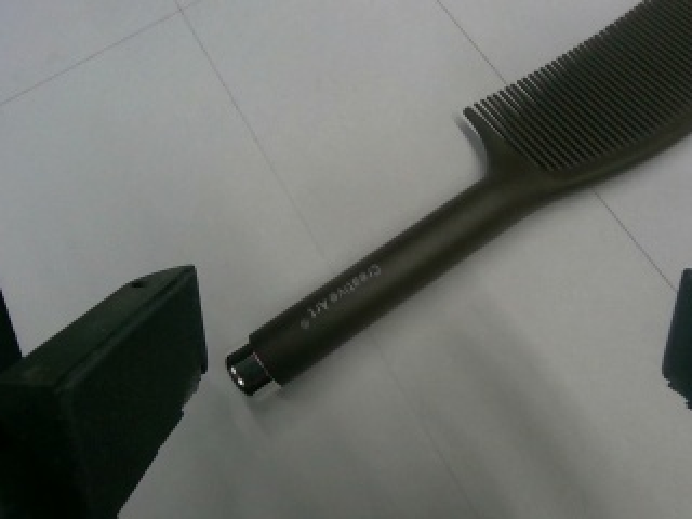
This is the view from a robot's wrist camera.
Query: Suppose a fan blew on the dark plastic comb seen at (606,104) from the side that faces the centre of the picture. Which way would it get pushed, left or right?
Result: Right
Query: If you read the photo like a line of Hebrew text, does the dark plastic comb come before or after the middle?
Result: Before
